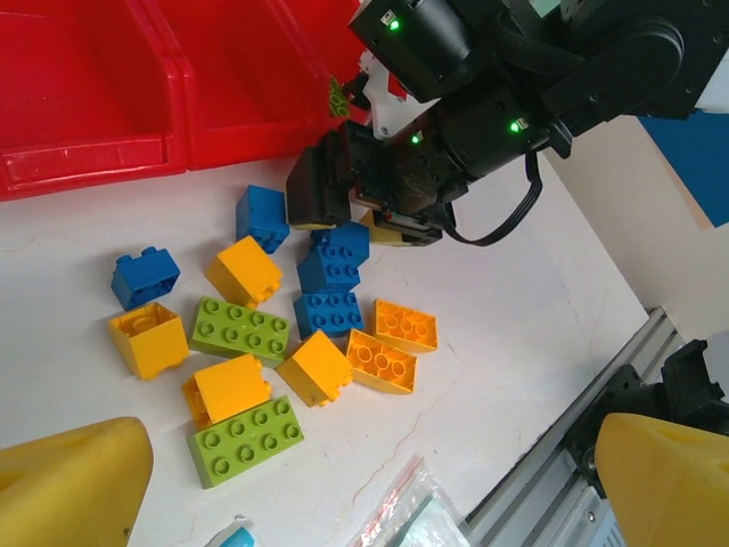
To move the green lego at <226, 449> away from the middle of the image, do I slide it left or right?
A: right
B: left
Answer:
B
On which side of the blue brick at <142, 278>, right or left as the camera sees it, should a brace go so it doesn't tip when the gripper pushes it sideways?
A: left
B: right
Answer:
A
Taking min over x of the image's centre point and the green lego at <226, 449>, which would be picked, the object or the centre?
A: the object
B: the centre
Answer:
A
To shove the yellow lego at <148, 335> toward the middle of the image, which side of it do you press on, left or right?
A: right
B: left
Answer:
B
